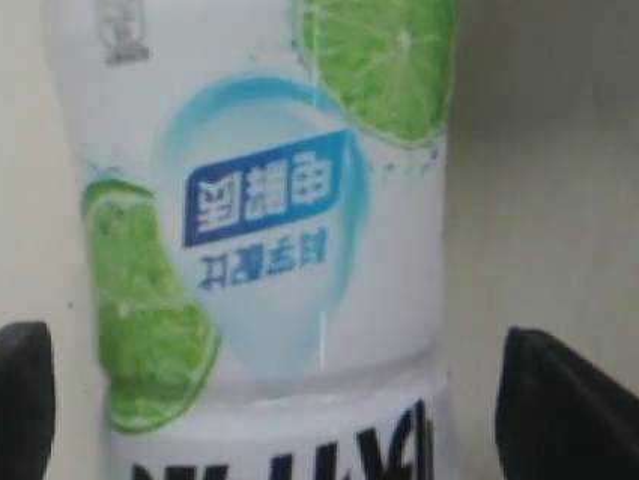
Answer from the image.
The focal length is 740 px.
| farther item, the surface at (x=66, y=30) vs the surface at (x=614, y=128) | surface at (x=614, y=128) |
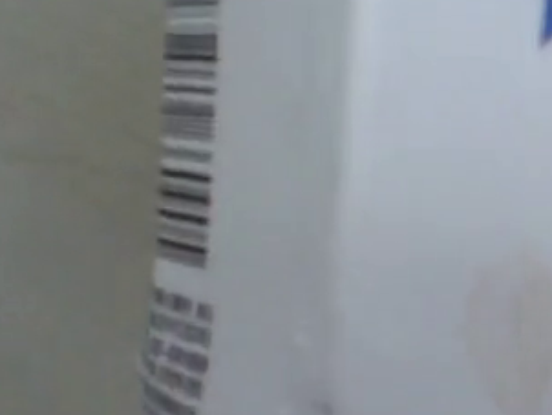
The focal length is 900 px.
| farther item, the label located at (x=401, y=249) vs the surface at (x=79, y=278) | surface at (x=79, y=278) |
